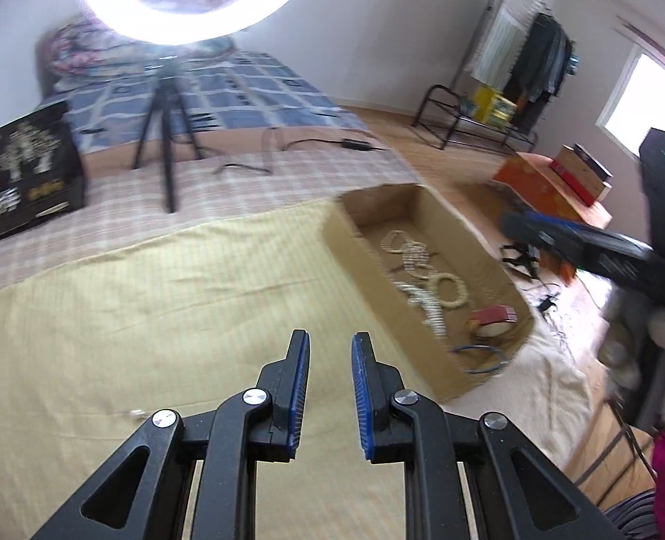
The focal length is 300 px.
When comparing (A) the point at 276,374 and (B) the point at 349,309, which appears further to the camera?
(B) the point at 349,309

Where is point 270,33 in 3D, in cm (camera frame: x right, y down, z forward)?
(-32.0, -123.6, 116.1)

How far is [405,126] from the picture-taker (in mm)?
1801

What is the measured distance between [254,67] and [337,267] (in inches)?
41.46

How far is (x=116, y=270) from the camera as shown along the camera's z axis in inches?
10.10

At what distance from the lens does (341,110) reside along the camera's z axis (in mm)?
774

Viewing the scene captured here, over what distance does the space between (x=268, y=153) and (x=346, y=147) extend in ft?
0.560

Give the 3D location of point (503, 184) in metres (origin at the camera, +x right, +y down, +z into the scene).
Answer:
(0.994, -0.491, 1.472)

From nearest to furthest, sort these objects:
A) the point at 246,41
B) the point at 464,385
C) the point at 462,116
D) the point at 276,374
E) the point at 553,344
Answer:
the point at 276,374 < the point at 464,385 < the point at 553,344 < the point at 246,41 < the point at 462,116

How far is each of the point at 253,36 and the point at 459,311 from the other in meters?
1.580

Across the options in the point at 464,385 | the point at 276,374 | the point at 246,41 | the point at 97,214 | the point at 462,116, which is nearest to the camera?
the point at 276,374

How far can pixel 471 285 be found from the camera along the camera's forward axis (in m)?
0.379

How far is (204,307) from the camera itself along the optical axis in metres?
0.267

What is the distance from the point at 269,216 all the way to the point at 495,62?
6.678 feet

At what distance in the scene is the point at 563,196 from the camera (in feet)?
3.860

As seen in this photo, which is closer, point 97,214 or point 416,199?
point 97,214

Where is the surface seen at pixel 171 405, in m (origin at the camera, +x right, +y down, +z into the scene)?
(-0.132, 0.112, 0.199)

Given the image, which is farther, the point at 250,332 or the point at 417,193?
the point at 417,193

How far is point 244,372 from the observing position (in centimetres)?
23.9

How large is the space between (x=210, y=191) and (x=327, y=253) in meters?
0.186

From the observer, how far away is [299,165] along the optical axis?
475mm

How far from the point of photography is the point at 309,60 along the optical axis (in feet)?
4.566

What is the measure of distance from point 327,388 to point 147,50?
3.595 feet
